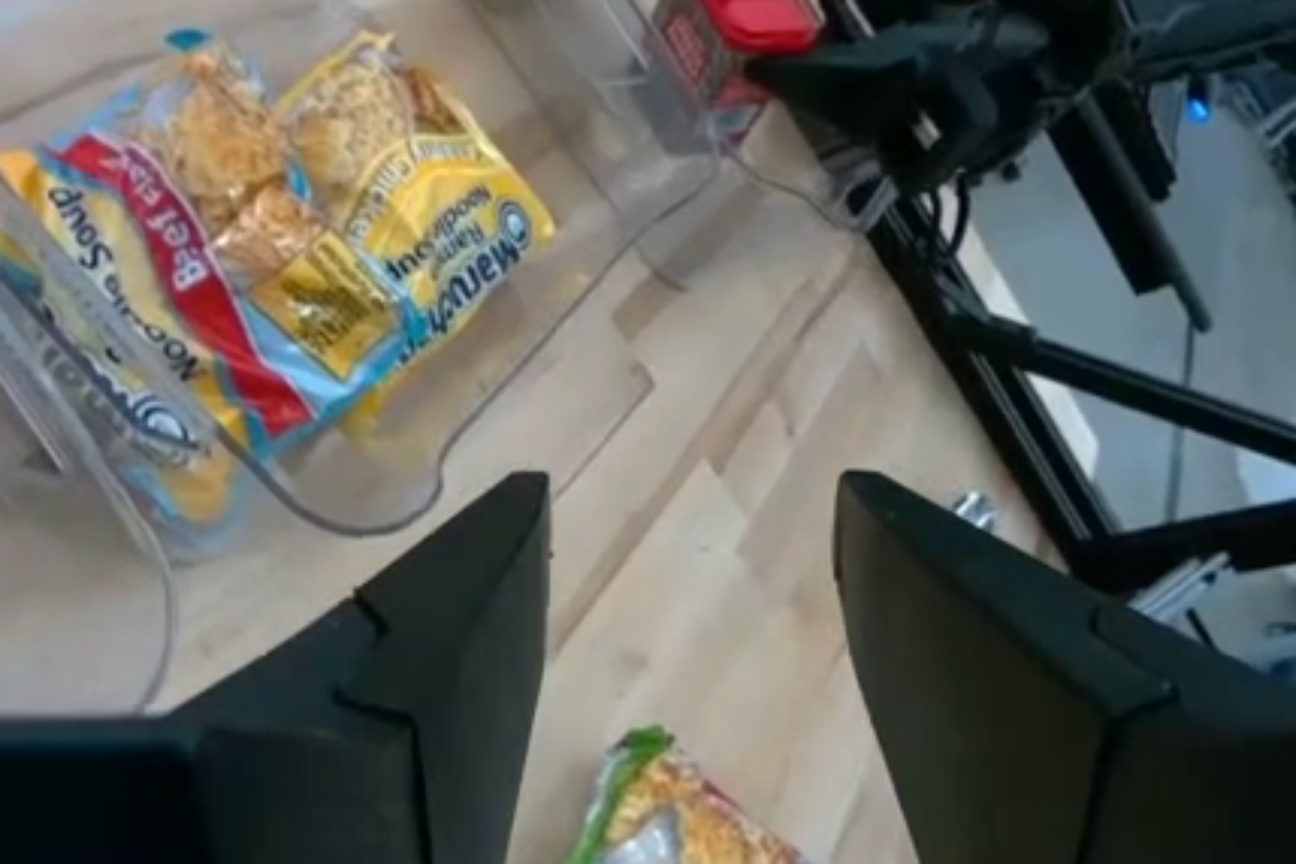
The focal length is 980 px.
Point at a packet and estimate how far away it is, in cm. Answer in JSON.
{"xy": [427, 197], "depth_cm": 35.2}
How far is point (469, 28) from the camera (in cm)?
48.0
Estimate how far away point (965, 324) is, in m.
0.702
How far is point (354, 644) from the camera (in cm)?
6.6
